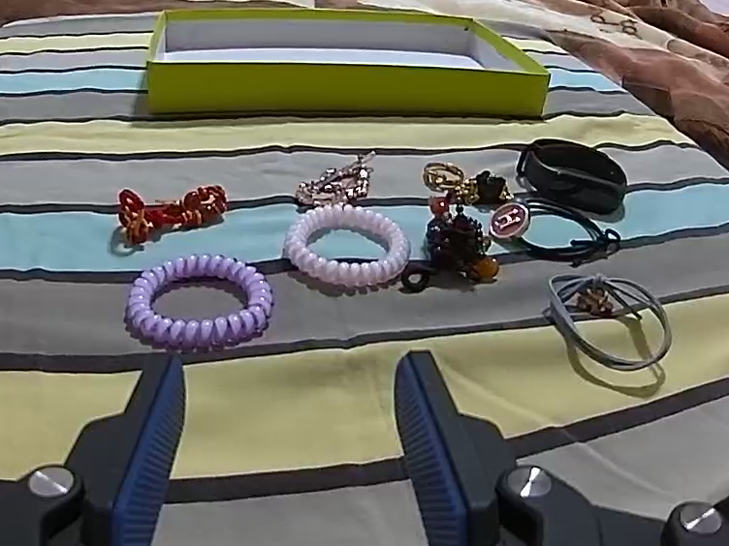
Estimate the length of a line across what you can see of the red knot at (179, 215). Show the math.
True span ≈ 4.8 cm
Edges: (118, 218), (223, 213)
Span in the image = sqrt((223 - 118)^2 + (218 - 213)^2) = 105 px
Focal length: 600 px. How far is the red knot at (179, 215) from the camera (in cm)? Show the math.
Distance = focal length * true span / span in the image = 600 * 4.8 / 105 = 27.4 cm
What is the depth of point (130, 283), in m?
0.229
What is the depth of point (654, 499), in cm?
14.4
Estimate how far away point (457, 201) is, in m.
0.298
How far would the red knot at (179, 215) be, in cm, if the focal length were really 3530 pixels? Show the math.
Distance = focal length * true span / span in the image = 3530 * 4.8 / 105 = 161.4 cm
